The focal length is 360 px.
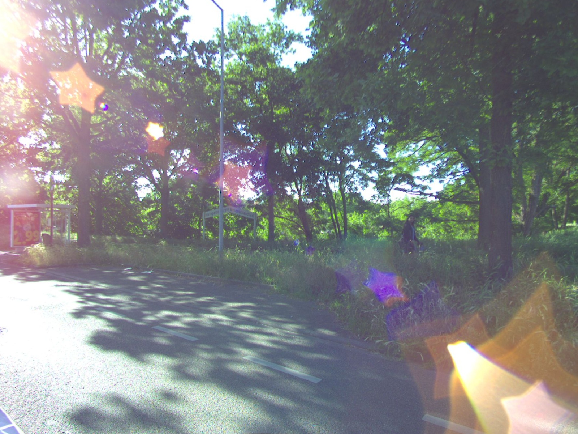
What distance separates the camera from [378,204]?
25091 mm

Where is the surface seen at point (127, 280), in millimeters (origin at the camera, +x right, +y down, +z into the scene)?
(-4514, 1713, 9781)

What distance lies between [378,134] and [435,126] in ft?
10.0

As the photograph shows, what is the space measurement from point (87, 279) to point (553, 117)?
450 inches

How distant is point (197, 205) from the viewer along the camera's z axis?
27.4 meters

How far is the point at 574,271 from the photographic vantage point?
6.95 m

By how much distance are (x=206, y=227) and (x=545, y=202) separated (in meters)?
29.8

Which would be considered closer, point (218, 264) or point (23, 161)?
point (218, 264)

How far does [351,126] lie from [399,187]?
17.8 metres

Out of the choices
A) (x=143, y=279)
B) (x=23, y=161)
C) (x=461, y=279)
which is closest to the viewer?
(x=461, y=279)

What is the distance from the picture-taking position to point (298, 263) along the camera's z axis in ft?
30.6

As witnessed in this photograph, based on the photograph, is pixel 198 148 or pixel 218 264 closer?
pixel 218 264

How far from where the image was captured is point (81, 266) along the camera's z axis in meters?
12.3

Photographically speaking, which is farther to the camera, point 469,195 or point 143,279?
point 469,195

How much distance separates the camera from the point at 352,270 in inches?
292

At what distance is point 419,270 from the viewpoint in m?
5.82

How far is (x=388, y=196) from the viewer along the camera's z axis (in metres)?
24.0

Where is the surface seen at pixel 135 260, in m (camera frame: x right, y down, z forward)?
(-5.28, 1.45, 12.05)

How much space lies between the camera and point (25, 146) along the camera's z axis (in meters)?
24.2

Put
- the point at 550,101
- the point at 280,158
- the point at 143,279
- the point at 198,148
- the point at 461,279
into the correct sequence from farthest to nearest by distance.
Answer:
the point at 280,158 → the point at 198,148 → the point at 143,279 → the point at 461,279 → the point at 550,101

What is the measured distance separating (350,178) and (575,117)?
15.0 meters

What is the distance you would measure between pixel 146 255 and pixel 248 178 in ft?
24.2

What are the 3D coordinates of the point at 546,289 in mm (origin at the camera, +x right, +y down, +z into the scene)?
(3609, 994, 5344)
